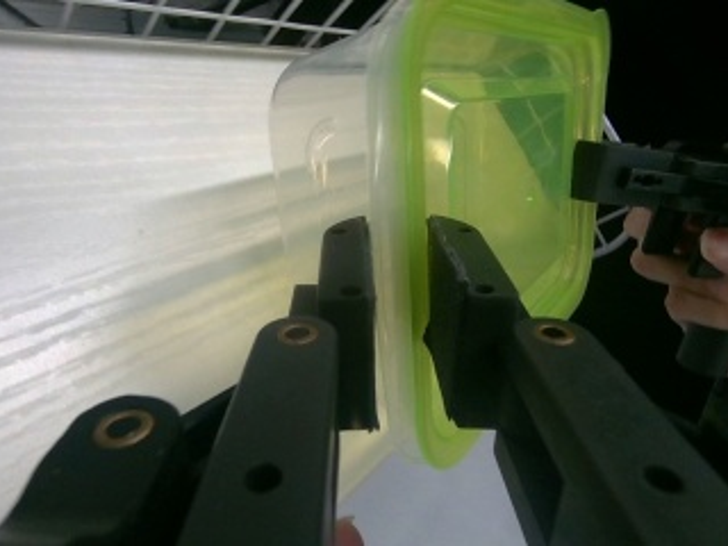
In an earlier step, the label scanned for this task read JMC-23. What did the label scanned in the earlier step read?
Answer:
The label read JMC-23.
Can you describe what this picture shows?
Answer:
A black gripper holds the edge of a clear plastic container with a bright green lid, while a hand with another black device is at the right and white wire bars are at the top.
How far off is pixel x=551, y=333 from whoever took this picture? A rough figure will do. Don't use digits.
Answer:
Seventy-nine millimetres
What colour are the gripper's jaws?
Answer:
Black
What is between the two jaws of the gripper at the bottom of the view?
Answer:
The rim of a plastic container
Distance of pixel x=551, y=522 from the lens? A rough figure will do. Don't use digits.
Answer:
Sixty-six millimetres
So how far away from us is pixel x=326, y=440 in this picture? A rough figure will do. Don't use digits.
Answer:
Fifty-six millimetres
